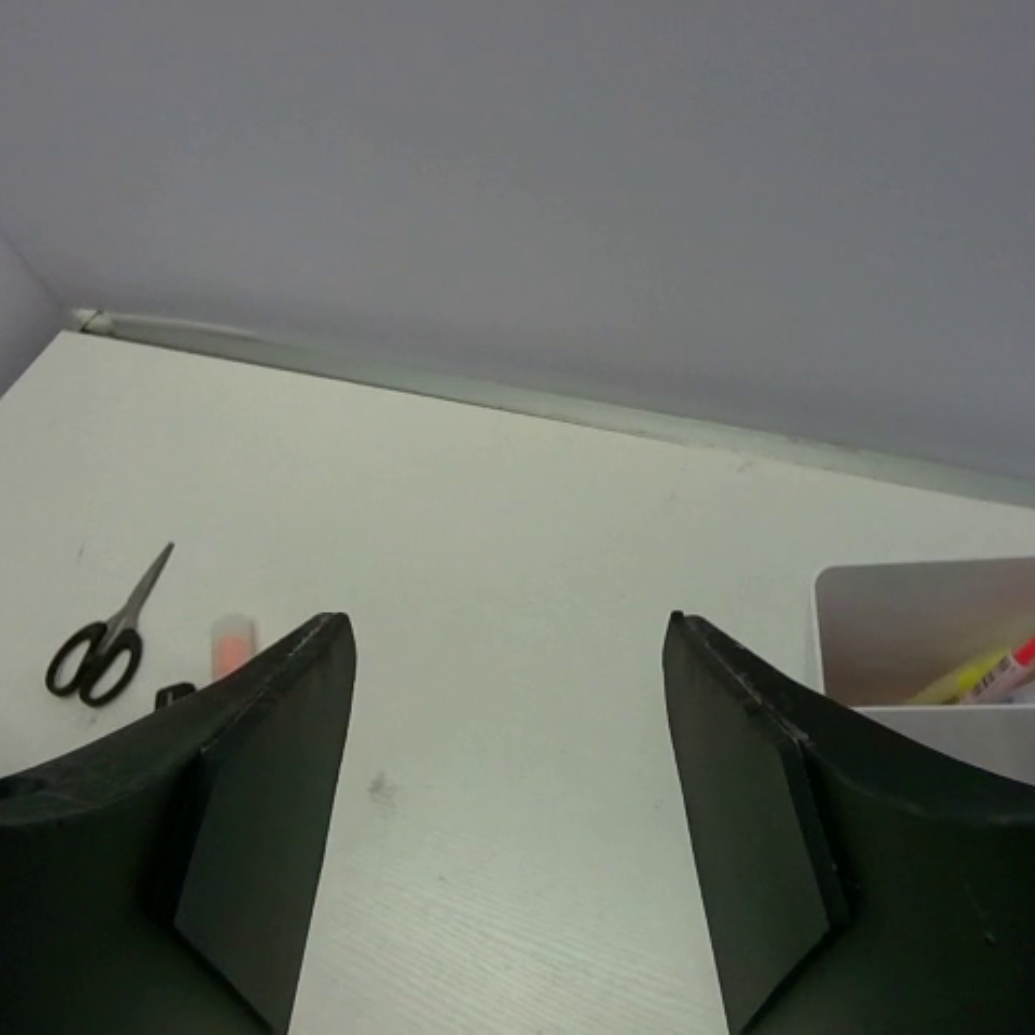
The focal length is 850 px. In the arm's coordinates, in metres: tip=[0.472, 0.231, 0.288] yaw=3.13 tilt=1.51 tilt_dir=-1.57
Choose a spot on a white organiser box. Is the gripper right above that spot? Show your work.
White organiser box: at (895, 624)
Spot straight below the gripper: (640, 951)
Error right in the picture ≈ 0.116 m
Error up in the picture ≈ 0.091 m
Picture right, in the arm's axes = (cos(yaw), sin(yaw)) = (cos(3.13), sin(3.13)) = (-1.000, 0.012)
Picture up, in the arm's axes = (-sin(yaw), cos(yaw)) = (-0.012, -1.000)
Move = error right × picture right + error up × picture up = 0.116 × (-1.000, 0.012) + 0.091 × (-0.012, -1.000) = (-0.117, -0.090) m
Target = tip + move = (0.472, 0.231) + (-0.117, -0.090) = (0.355, 0.141) m
Distance to move = √((-0.117)² + (-0.090)²) = 0.148 m
Lined up (within 0.02 m)? 0.148 ≥ 0.02, so no
